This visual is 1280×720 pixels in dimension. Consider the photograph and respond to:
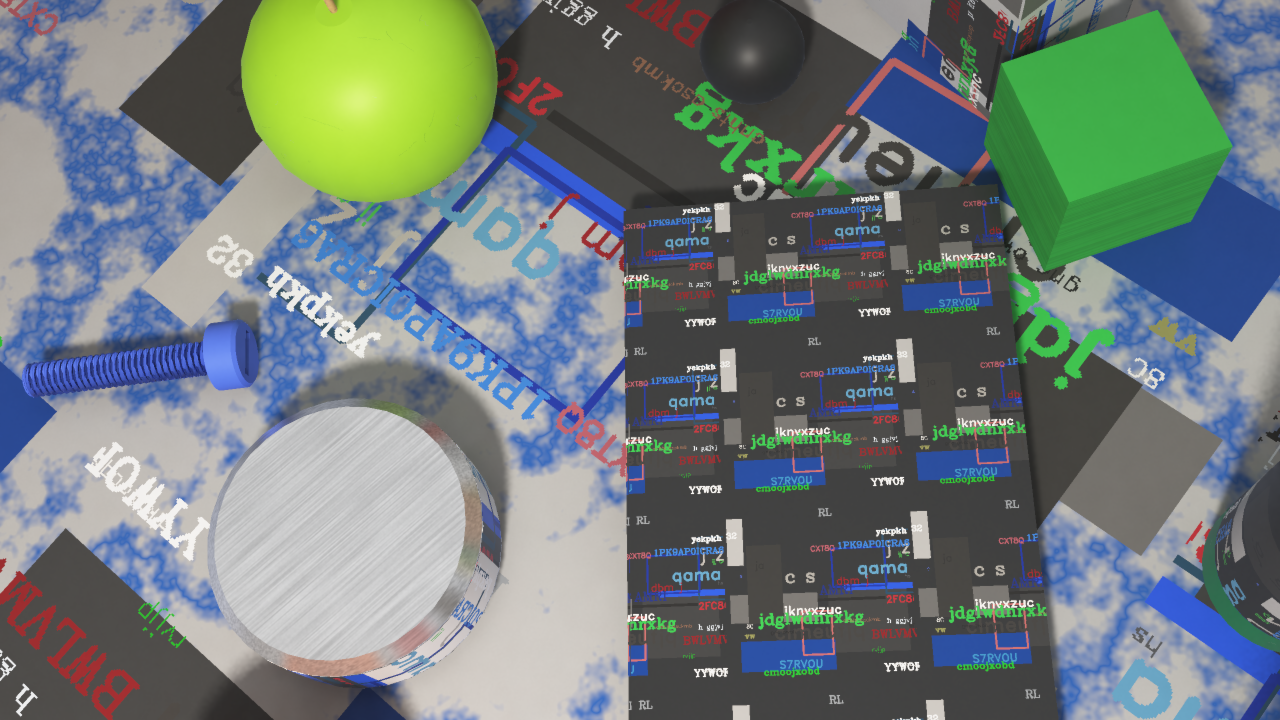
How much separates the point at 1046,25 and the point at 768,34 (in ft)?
0.287

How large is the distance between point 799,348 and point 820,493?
1.86 inches

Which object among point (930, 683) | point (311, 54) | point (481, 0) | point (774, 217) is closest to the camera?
point (930, 683)

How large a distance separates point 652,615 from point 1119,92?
20.9 centimetres

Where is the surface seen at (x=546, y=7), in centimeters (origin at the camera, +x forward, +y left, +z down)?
(51.3, 3.4, -12.9)

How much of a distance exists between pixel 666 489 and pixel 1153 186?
0.561 feet

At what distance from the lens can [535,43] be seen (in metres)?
0.508

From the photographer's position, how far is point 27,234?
0.507 metres

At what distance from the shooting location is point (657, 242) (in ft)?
1.503

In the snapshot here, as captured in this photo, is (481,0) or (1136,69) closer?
(1136,69)

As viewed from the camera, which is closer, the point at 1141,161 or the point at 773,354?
the point at 1141,161

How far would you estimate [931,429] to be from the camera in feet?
1.395

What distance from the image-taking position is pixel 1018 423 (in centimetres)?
42.3

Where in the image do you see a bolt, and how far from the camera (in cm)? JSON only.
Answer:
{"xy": [208, 357], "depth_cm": 45.6}

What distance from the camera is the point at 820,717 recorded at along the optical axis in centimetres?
40.0

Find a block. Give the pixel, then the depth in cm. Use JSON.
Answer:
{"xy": [1103, 140], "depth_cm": 41.3}

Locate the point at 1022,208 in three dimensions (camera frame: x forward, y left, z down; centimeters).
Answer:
(45.4, -12.4, -4.9)

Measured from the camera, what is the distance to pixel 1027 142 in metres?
0.426

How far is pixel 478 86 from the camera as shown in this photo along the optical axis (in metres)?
0.450
